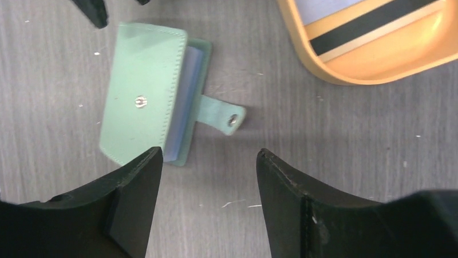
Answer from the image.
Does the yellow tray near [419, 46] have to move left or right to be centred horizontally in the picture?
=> left
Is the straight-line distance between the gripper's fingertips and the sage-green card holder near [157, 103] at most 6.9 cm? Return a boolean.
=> true
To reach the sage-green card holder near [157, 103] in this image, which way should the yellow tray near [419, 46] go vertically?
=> down
